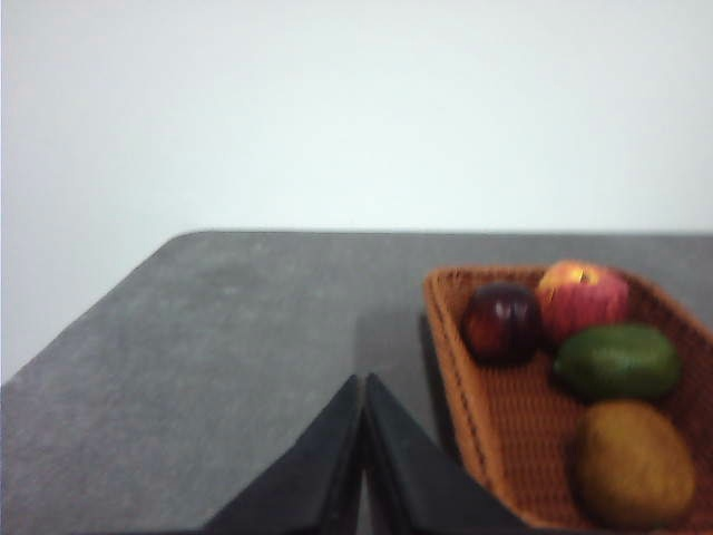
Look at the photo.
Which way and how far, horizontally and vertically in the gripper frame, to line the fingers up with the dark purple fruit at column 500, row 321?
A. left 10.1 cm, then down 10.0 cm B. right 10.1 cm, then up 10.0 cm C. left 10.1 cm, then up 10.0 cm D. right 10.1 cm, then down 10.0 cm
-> D
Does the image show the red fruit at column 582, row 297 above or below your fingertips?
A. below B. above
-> B
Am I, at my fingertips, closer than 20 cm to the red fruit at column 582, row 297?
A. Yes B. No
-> B
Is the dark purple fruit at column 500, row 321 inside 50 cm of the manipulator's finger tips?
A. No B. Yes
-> B
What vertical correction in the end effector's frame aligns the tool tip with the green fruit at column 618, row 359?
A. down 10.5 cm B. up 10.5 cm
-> A
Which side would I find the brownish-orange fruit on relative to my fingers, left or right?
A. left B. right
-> B
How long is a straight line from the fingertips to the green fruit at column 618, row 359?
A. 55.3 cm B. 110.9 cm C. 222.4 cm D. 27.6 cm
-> D
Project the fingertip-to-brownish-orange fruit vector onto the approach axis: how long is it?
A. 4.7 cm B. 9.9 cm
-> B
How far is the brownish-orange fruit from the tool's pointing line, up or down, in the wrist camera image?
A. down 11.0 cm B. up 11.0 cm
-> A
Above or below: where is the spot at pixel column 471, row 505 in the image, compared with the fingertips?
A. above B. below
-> B
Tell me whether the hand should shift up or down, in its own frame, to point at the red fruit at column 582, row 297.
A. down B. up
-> A
